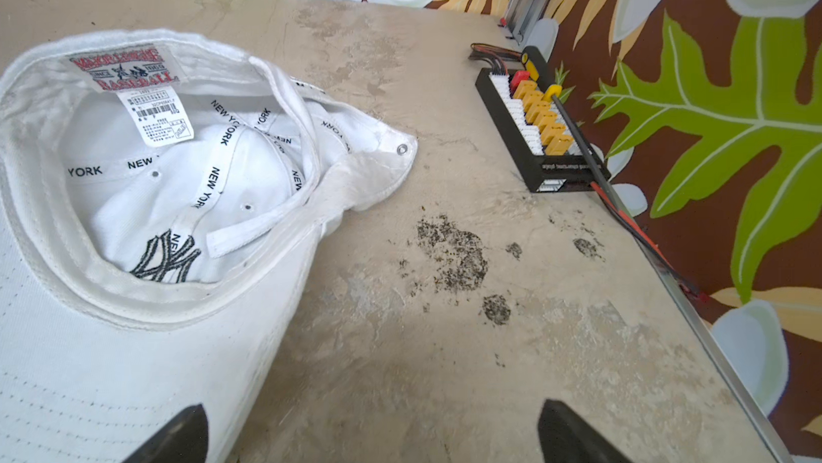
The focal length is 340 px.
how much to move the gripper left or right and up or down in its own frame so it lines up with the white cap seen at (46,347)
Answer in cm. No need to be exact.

Left 16 cm, down 3 cm

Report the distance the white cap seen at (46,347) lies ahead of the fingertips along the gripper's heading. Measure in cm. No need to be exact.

About 6 cm

